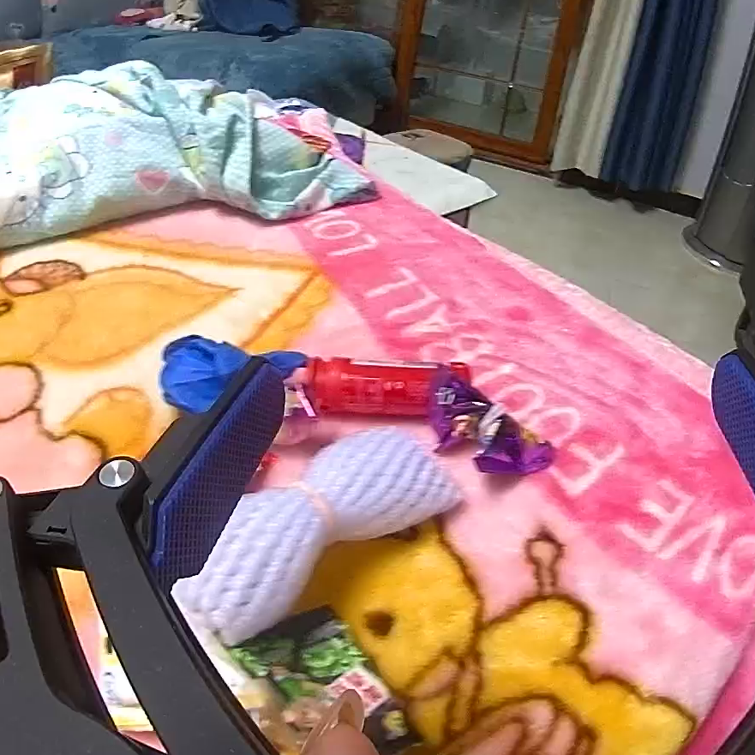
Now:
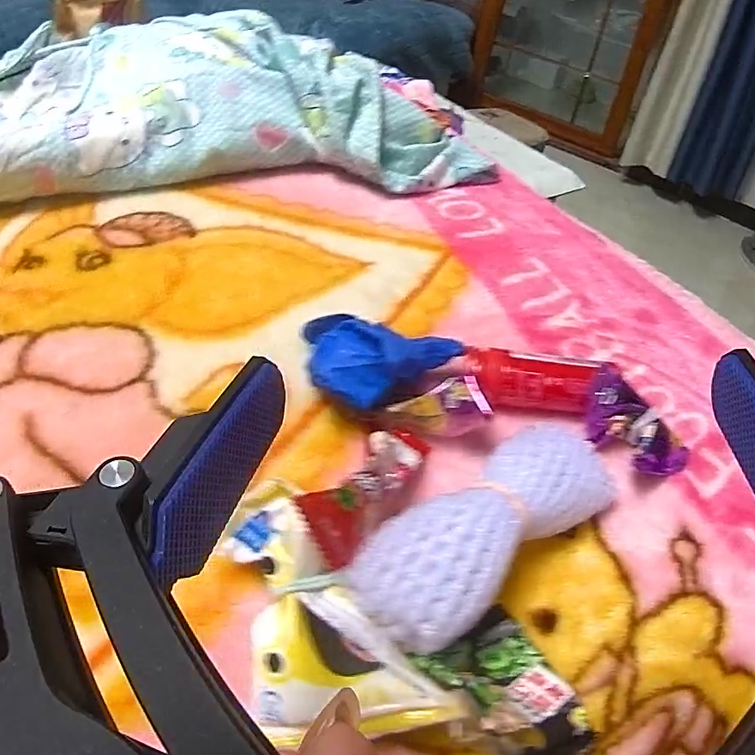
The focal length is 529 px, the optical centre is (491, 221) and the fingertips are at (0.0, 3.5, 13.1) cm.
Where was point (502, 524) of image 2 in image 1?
[300, 521]
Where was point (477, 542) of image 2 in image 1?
[268, 538]
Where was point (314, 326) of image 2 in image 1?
[169, 349]
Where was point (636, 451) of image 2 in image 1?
[479, 450]
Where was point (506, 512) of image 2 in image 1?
[306, 511]
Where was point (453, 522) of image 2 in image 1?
[247, 517]
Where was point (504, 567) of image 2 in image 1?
[304, 565]
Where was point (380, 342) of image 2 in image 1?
[214, 357]
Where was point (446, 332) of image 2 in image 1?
[301, 347]
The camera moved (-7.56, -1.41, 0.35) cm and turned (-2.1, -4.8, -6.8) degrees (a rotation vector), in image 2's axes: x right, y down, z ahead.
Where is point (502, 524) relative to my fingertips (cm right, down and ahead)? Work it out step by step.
Match in image 1: (300, 521)
Lens distortion: too large to triangulate
Depth by eye ≈ 17.6 cm
Right of the camera ≈ 0.4 cm
Down from the camera ≈ 11.4 cm
Offset = (right, down, depth) - fingertips = (0.4, 11.4, 17.6) - (0.0, 3.5, 13.1) = (0.4, 7.9, 4.5) cm
Between the fingers? no
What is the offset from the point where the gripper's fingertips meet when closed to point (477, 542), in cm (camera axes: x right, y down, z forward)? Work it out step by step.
Match in image 1: (268, 538)
Lens distortion: too large to triangulate
Depth by eye ≈ 16.4 cm
Right of the camera ≈ -0.5 cm
Down from the camera ≈ 11.5 cm
Offset = (right, down, depth) - fingertips = (-0.5, 11.5, 16.4) - (0.0, 3.5, 13.1) = (-0.5, 8.0, 3.3) cm
Between the fingers? no
